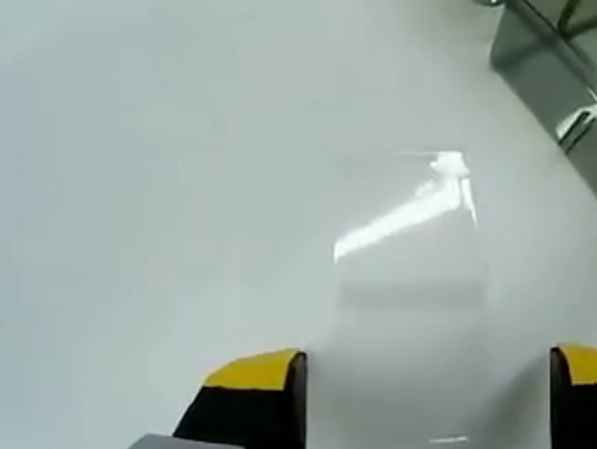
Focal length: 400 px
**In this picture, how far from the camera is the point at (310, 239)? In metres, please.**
The depth is 0.145 metres.

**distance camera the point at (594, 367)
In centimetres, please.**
Close to 7.5 centimetres.

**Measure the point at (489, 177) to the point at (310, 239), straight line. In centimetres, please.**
Straight line: 7.2 centimetres.

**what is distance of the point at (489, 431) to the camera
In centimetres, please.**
Maybe 11.3 centimetres.

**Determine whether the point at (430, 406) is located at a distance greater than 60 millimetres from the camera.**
Yes

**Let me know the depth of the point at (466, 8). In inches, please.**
It's roughly 6.4 inches from the lens.

